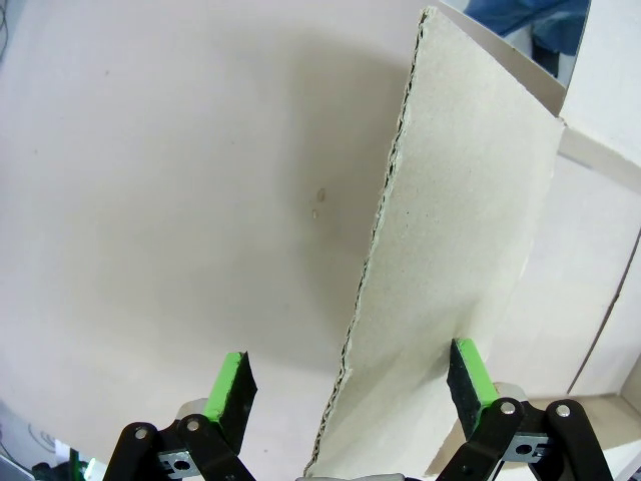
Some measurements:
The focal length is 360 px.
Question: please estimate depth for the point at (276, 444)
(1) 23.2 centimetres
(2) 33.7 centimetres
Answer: 2

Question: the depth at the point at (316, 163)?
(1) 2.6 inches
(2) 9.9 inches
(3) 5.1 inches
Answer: 2

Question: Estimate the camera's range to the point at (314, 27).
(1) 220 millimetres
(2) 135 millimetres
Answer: 1

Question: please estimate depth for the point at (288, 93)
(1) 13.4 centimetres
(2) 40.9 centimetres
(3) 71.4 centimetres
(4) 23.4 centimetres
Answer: 4

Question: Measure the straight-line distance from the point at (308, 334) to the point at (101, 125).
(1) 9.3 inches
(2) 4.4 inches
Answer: 1

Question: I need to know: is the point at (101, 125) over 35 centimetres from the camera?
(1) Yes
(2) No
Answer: 2

